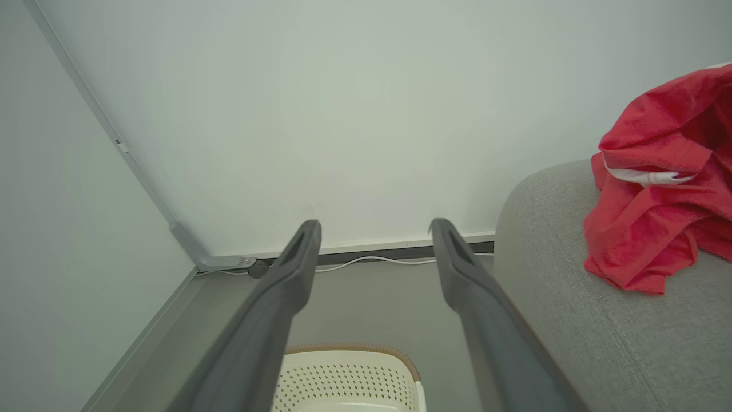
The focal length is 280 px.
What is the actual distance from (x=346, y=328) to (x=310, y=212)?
0.291 metres

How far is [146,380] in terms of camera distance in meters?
0.608

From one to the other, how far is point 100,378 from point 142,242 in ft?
0.960

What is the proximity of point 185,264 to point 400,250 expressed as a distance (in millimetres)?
603

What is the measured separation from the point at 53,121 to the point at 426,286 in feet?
2.805

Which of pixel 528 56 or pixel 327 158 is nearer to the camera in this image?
pixel 528 56

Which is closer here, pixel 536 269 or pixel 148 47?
pixel 536 269

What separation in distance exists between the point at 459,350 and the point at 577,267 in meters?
0.324

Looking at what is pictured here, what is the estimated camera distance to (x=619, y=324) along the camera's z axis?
0.731 ft

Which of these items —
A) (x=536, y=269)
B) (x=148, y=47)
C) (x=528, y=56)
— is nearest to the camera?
(x=536, y=269)

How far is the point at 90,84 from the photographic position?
1.925ft

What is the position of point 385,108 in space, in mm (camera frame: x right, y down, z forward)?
(37, -189, 554)

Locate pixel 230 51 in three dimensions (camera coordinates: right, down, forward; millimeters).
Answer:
(-261, -291, 527)

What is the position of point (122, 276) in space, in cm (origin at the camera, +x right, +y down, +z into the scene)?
(-55.5, 16.4, 61.6)

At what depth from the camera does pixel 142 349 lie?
641 mm

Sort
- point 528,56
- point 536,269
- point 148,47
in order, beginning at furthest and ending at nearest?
point 148,47
point 528,56
point 536,269

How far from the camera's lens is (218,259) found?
82.3 cm

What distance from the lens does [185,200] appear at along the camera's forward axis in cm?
73.9

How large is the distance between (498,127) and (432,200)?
0.208 m

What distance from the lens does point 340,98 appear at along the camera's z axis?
0.553 meters

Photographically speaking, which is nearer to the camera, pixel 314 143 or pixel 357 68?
pixel 357 68

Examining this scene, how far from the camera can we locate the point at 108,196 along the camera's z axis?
24.10 inches

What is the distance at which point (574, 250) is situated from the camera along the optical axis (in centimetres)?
29.5
